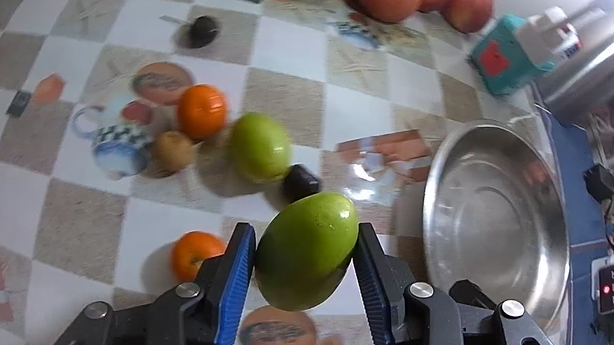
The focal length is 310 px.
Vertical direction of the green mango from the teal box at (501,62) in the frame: down
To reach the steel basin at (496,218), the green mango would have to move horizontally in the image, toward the right.
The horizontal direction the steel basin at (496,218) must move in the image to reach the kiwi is left.
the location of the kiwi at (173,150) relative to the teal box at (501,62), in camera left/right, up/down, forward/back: 0.32 m to the left, 0.10 m down and 0.12 m back
